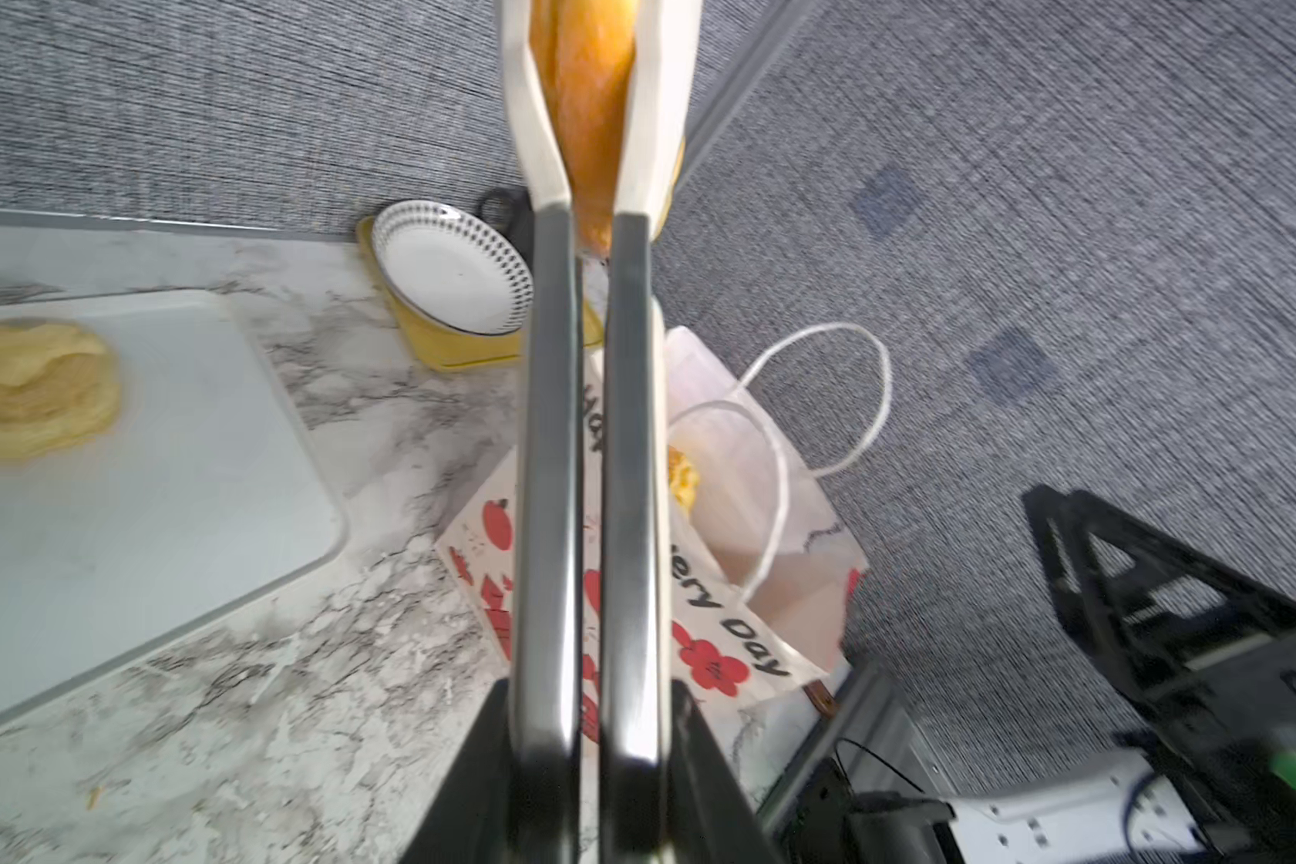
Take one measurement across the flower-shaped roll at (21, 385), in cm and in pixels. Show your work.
Actual size ~ 8.9 cm
Edge pixels: (17, 323), (27, 460)
Apparent size = sqrt((27 - 17)**2 + (460 - 323)**2) = 137 px
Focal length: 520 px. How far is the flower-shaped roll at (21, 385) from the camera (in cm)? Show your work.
Distance = focal length * actual size / apparent size = 520 * 8.9 / 137 = 33.8 cm
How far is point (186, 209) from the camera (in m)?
0.505
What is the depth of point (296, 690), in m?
0.359
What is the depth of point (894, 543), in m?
0.700
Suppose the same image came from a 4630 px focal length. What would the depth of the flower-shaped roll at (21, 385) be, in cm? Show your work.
Distance = focal length * actual size / apparent size = 4630 * 8.9 / 137 = 300.8 cm
